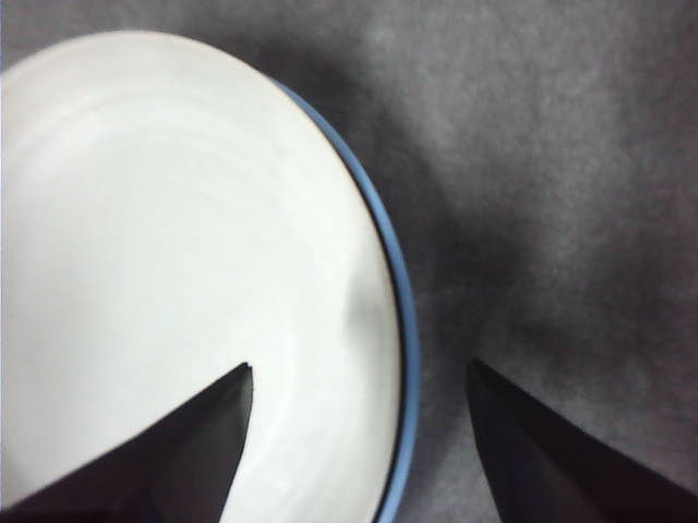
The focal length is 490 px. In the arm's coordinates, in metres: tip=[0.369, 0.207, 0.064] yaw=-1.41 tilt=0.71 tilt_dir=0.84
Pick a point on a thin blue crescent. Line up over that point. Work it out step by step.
Thin blue crescent: pixel (404, 327)
Going straight down, the gripper lands at: (388, 374)
Error right in the picture ≈ 0.008 m
Error up in the picture ≈ 0.013 m
Picture right, in the arm's axes = (cos(yaw), sin(yaw)) = (cos(-1.41), sin(-1.41)) = (0.160, -0.987)
Picture up, in the arm's axes = (-sin(yaw), cos(yaw)) = (0.987, 0.160)
Move = error right · picture right + error up · picture up = 0.008 · (0.160, -0.987) + 0.013 · (0.987, 0.160) = (0.014, -0.006) m
New position = tip + move = (0.369, 0.207) + (0.014, -0.006) = (0.383, 0.201) m
Distance to move = √(0.014² + (-0.006)²) = 0.015 m
Already lined up (within 0.02 m)? 0.015 < 0.02, so yes
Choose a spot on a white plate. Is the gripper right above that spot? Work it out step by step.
White plate: pixel (175, 251)
Going straight down, the gripper lands at: (388, 374)
Error right in the picture ≈ -0.083 m
Error up in the picture ≈ 0.040 m
Picture right, in the arm's axes = (cos(yaw), sin(yaw)) = (cos(-1.41), sin(-1.41)) = (0.160, -0.987)
Picture up, in the arm's axes = (-sin(yaw), cos(yaw)) = (0.987, 0.160)
Move = error right · picture right + error up · picture up = -0.083 · (0.160, -0.987) + 0.040 · (0.987, 0.160) = (0.026, 0.088) m
New position = tip + move = (0.369, 0.207) + (0.026, 0.088) = (0.395, 0.295) m
Distance to move = √(0.026² + 0.088²) = 0.092 m
Lined up (within 0.02 m)? 0.092 ≥ 0.02, so no
